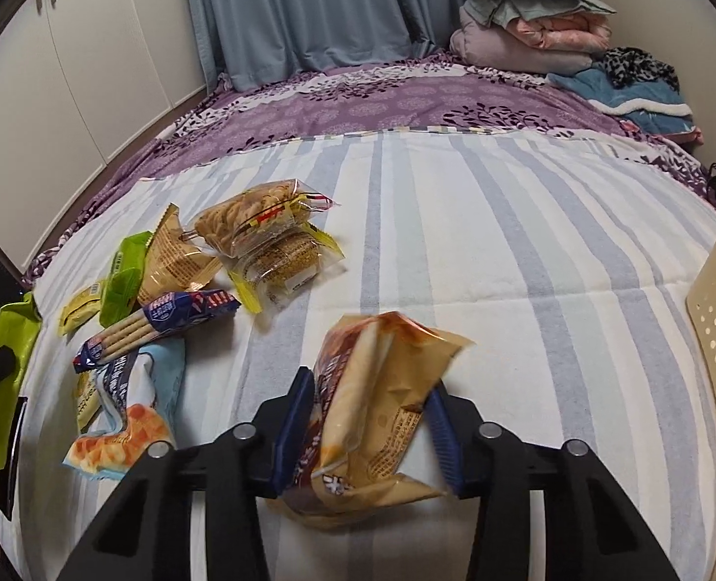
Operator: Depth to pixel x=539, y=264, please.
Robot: About 0.165m.
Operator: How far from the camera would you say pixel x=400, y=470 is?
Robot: About 0.109m.
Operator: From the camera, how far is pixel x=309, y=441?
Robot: About 0.088m.
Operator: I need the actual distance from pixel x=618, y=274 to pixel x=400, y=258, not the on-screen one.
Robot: About 0.154m.
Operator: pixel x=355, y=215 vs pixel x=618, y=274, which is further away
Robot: Pixel x=355, y=215.
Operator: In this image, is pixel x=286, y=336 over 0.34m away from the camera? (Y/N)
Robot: N.
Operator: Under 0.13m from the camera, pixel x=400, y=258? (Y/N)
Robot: N.
